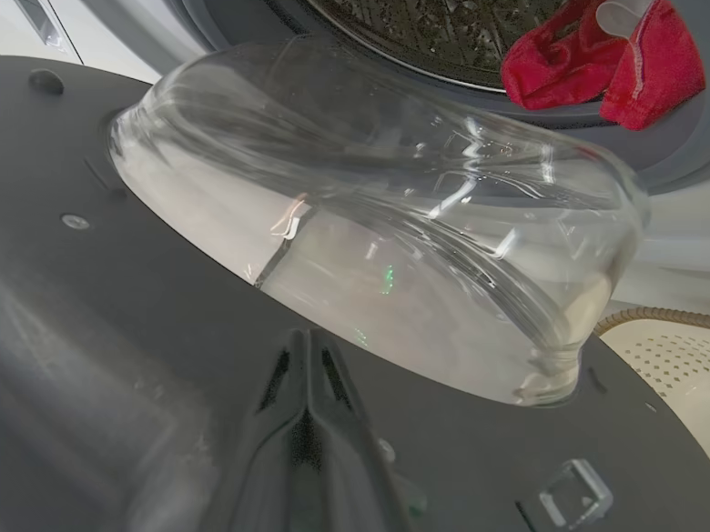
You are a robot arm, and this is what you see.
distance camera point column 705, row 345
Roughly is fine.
~0.46 metres
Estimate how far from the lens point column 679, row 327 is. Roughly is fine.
~0.46 metres
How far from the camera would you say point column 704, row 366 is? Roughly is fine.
~0.49 metres
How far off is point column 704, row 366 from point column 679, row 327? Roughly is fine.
~0.06 metres
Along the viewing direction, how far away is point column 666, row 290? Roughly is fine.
~0.50 metres
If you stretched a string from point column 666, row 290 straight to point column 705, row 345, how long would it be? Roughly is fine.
~0.06 metres
